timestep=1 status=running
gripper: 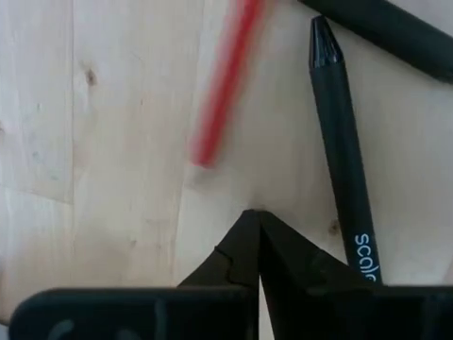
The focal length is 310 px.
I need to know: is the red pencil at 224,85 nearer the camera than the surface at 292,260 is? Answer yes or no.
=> No.
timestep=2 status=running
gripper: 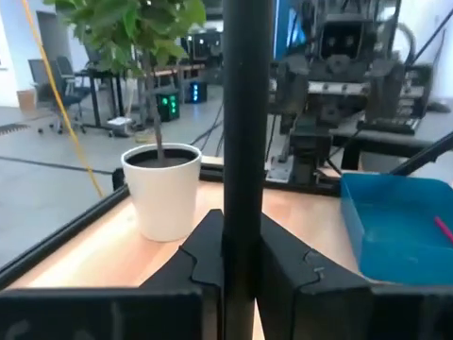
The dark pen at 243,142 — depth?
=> 71 millimeters.
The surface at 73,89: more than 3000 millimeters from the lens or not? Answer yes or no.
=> Yes.
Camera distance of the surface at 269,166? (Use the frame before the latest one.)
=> 99 millimeters.
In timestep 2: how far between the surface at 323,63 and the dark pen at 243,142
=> 345 millimeters.
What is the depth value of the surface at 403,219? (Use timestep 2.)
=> 586 millimeters.
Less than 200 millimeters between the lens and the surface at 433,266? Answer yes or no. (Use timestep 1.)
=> Yes.
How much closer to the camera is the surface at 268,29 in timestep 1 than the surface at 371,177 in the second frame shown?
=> 518 millimeters.
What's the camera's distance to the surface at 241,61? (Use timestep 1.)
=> 93 millimeters.
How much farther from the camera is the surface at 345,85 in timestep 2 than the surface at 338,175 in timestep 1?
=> 263 millimeters.
